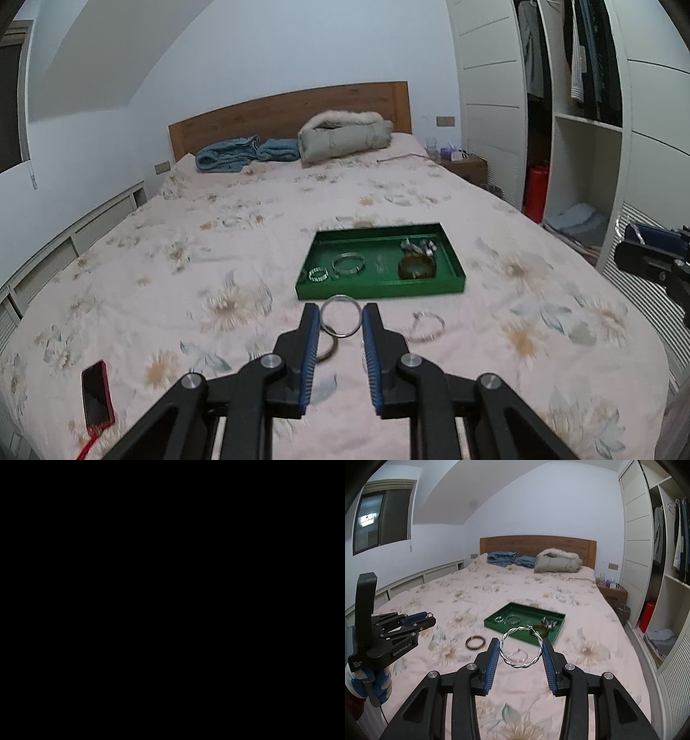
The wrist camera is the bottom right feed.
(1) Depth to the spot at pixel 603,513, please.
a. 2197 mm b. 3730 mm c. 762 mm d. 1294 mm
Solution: d.
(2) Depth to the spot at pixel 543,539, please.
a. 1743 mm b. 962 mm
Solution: a.
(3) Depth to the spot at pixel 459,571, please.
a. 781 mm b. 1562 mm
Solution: b.
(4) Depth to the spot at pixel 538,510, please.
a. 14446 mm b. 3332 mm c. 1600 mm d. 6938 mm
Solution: c.
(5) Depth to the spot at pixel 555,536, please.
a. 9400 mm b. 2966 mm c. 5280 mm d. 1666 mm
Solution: d.
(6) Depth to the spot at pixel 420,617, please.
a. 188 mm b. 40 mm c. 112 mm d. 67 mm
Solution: a.
